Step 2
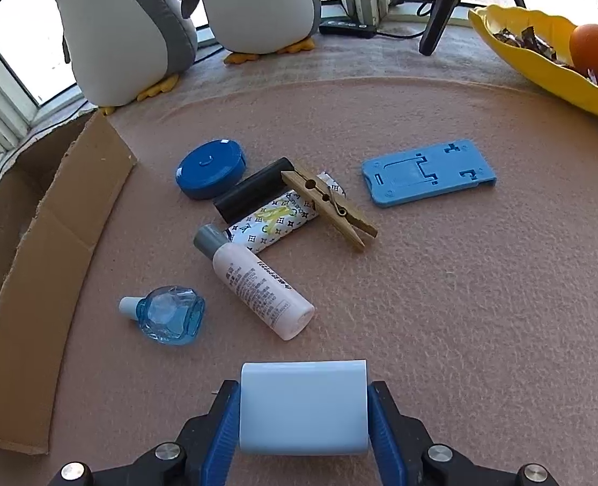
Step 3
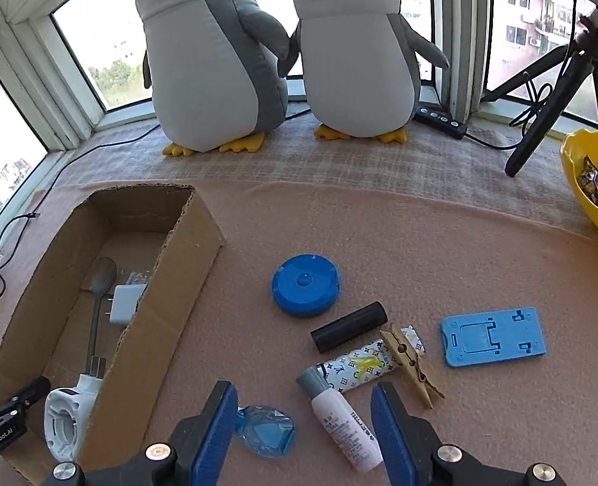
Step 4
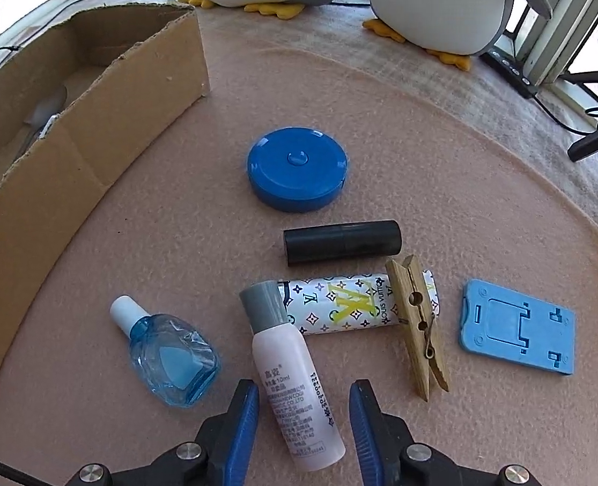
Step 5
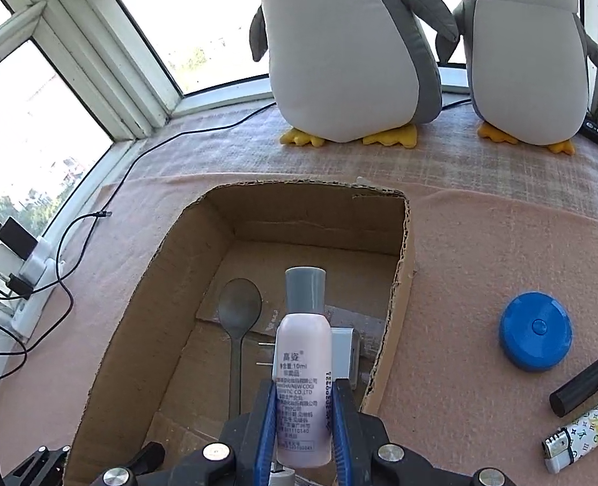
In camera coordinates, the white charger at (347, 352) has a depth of one hundred seventy-one millimetres.
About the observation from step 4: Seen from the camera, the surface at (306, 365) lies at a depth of one hundred ten millimetres.
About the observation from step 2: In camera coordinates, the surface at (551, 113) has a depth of two hundred seven millimetres.
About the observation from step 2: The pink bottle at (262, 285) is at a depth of one hundred forty-five millimetres.
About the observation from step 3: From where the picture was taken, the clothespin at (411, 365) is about one hundred eighty-four millimetres away.
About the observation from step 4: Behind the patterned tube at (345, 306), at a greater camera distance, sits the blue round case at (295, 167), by twenty-eight millimetres.
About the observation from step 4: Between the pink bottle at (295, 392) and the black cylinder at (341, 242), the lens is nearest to the pink bottle.
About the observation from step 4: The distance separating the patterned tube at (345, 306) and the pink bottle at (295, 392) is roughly forty-two millimetres.
